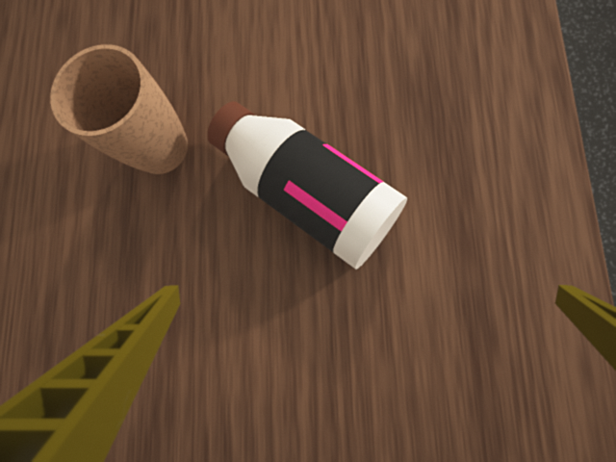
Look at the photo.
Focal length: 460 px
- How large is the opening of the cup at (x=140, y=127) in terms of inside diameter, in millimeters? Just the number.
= 47
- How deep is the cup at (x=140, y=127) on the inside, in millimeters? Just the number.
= 72
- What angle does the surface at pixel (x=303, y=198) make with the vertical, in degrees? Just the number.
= 58
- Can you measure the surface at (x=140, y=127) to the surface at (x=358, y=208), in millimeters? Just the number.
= 122
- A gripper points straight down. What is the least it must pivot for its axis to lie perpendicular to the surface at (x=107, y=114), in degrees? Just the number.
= 84
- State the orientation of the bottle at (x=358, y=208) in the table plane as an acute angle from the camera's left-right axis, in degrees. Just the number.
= 38
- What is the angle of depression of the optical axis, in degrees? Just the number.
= 75
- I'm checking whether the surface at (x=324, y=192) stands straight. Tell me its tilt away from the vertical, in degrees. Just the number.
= 81
